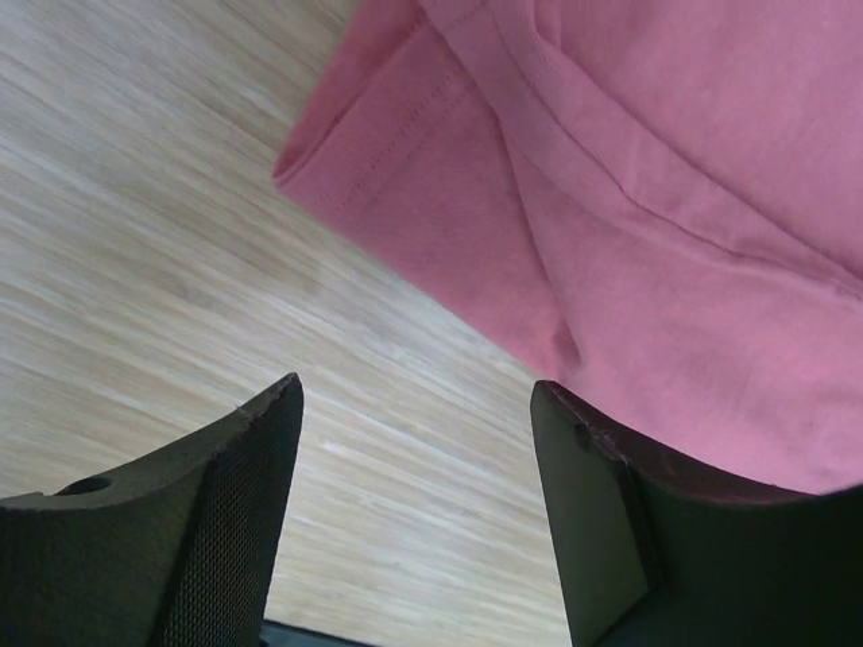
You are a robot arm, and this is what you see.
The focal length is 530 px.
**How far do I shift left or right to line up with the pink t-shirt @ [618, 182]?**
Right 2.5 inches

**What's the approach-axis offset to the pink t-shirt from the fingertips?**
2.4 inches

